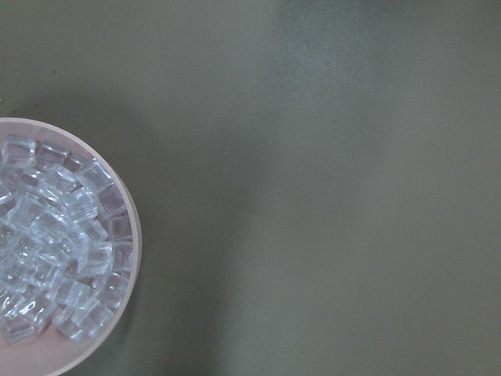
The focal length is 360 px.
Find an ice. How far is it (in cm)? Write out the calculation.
Pixel: (49, 154)
Edges: (37, 152), (62, 164)
Apparent span = sqrt((62 - 37)^2 + (164 - 152)^2) = 28 px
Real span ≈ 2.3 cm
Distance from the camera = focal length * real span / apparent span = 360 * 2.3 / 28 = 29.6 cm
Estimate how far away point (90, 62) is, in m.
0.373
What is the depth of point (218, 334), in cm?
35.8
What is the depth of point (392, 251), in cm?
36.3
